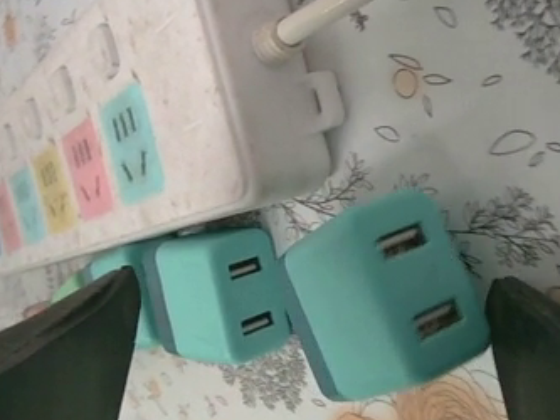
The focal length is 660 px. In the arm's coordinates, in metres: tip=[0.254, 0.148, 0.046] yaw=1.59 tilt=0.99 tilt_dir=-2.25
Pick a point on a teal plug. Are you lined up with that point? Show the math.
Teal plug: at (384, 291)
Where the gripper would land, going straight down: (311, 288)
Offset right in the picture ≈ 0.020 m
Offset up in the picture ≈ 0.006 m
Picture right, in the arm's axes = (cos(yaw), sin(yaw)) = (cos(1.59), sin(1.59)) = (-0.019, 1.000)
Picture up, in the arm's axes = (-sin(yaw), cos(yaw)) = (-1.000, -0.019)
Move = offset right × picture right + offset up × picture up = 0.020 × (-0.019, 1.000) + 0.006 × (-1.000, -0.019) = (-0.006, 0.020) m
Goal = tip + move = (0.254, 0.148) + (-0.006, 0.020) = (0.248, 0.168) m
Length of the move = √((-0.006)² + 0.020²) = 0.021 m
Lined up (within 0.02 m)? 0.021 ≥ 0.02, so no
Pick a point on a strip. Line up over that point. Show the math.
Strip: at (148, 123)
Where the gripper would land, going straight down: (311, 288)
Offset right in the picture ≈ -0.076 m
Offset up in the picture ≈ 0.027 m
Picture right, in the arm's axes = (cos(yaw), sin(yaw)) = (cos(1.59), sin(1.59)) = (-0.019, 1.000)
Picture up, in the arm's axes = (-sin(yaw), cos(yaw)) = (-1.000, -0.019)
Move = offset right × picture right + offset up × picture up = -0.076 × (-0.019, 1.000) + 0.027 × (-1.000, -0.019) = (-0.026, -0.077) m
Goal = tip + move = (0.254, 0.148) + (-0.026, -0.077) = (0.228, 0.071) m
Length of the move = √((-0.026)² + (-0.077)²) = 0.081 m
Already lined up (within 0.02 m)? 0.081 ≥ 0.02, so no
